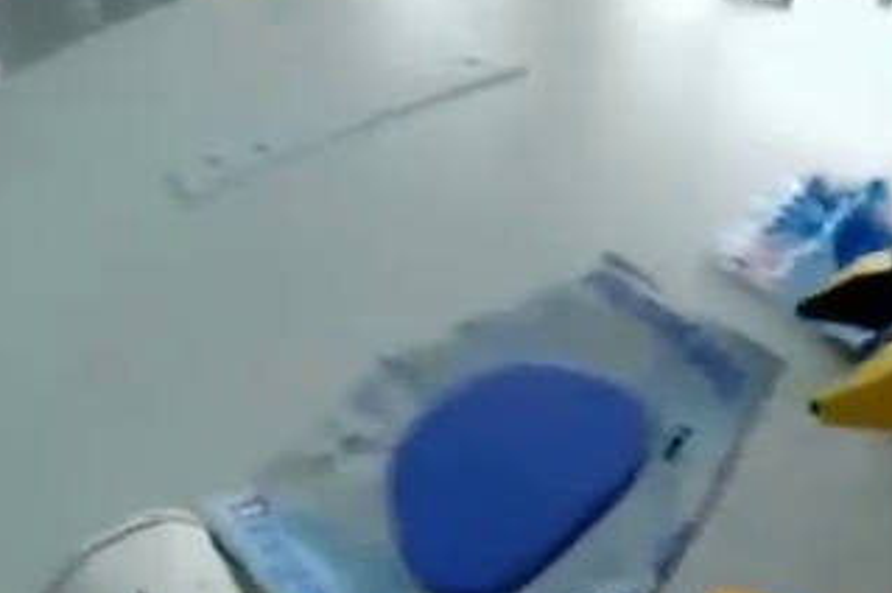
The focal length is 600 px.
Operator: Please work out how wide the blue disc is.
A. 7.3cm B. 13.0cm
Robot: A
